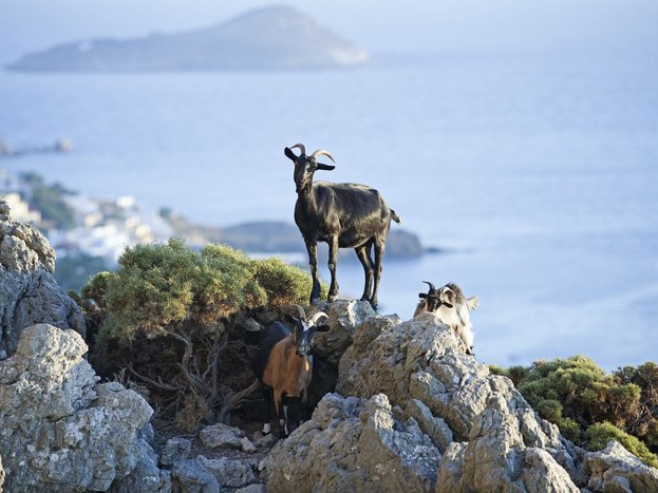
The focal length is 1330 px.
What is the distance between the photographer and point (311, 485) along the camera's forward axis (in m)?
17.5

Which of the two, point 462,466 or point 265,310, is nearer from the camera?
point 462,466

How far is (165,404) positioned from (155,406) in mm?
278

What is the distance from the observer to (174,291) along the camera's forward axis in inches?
803

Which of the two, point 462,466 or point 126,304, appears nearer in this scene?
point 462,466

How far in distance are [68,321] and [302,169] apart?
14.6 feet

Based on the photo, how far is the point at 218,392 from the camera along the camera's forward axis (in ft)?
70.3

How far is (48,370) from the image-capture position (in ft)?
55.9

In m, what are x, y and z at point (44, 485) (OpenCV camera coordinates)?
(-3.57, 3.00, 16.71)

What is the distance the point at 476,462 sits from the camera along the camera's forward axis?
16083 mm

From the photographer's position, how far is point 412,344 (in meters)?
18.6

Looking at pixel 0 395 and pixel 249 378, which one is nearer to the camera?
pixel 0 395

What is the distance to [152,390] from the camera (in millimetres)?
21508

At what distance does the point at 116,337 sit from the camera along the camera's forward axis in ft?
70.4

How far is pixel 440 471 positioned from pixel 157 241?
773 centimetres

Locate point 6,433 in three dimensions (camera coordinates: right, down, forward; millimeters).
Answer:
(-4036, 2342, 16661)

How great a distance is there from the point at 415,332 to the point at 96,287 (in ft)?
23.1

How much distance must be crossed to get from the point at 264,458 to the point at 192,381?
8.45 ft

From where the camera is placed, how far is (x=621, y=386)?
2043 centimetres

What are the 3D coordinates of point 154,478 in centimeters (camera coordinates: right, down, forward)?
(-231, 308, 1760)

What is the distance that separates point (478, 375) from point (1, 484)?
6.49 m
